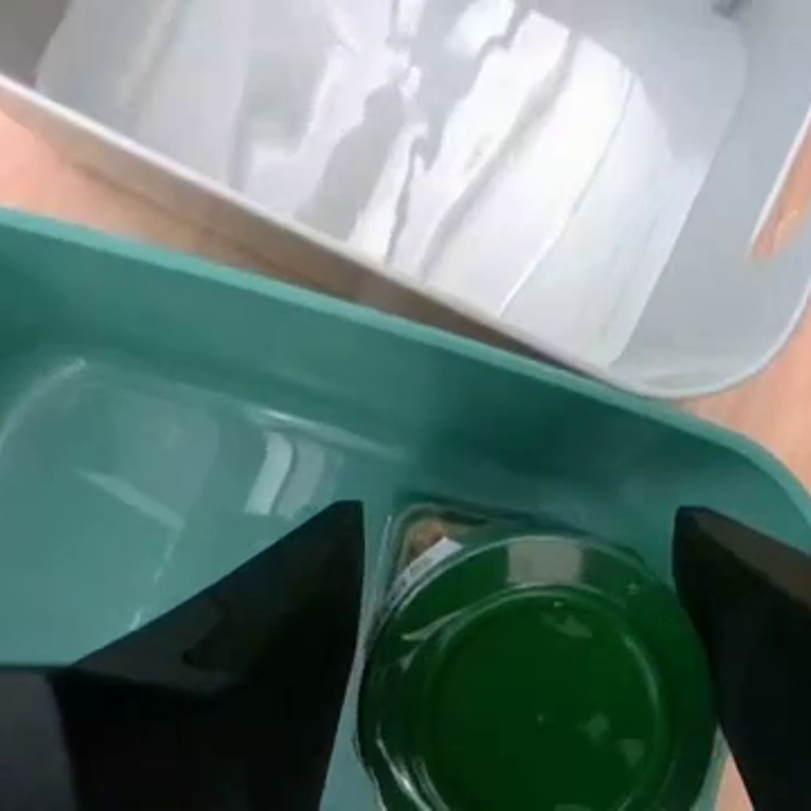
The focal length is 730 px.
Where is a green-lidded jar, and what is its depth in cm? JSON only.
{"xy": [535, 708], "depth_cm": 9.2}
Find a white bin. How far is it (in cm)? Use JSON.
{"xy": [530, 149], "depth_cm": 20.6}
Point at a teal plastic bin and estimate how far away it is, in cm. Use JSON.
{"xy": [59, 408], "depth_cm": 19.2}
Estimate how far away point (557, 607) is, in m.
0.094
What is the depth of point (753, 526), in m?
0.133
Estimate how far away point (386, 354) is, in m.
0.132
